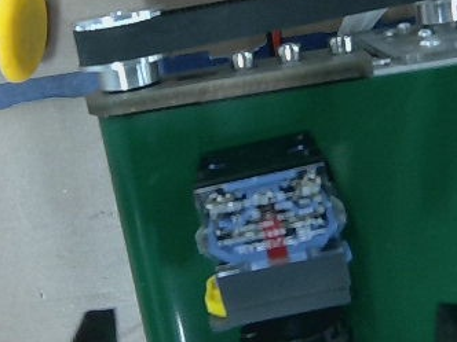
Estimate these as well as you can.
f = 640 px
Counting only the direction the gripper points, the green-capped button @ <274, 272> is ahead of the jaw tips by 1.0cm.
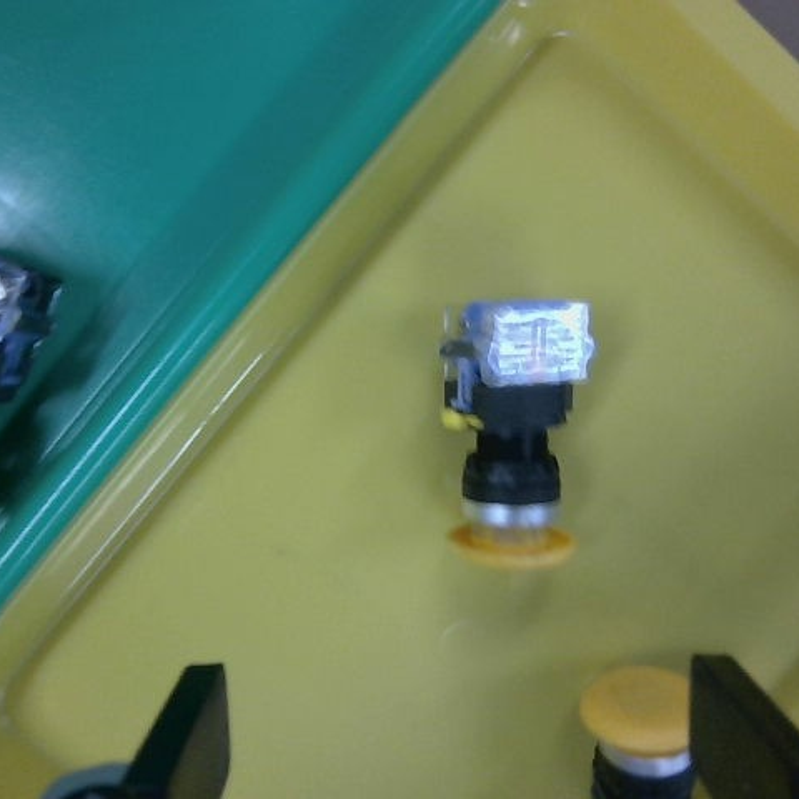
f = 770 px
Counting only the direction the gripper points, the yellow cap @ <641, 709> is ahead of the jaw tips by 6.5cm.
